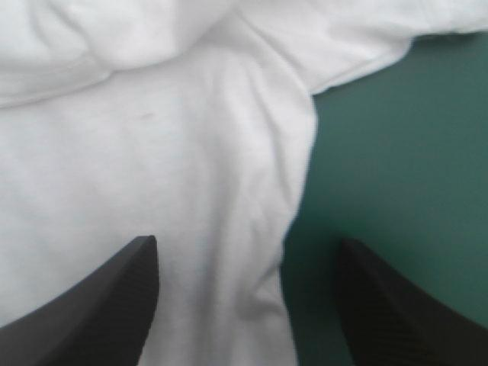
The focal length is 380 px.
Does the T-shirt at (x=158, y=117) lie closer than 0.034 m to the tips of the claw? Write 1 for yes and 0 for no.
0

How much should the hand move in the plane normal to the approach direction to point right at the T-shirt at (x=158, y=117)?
left 0.029 m; up 0.045 m

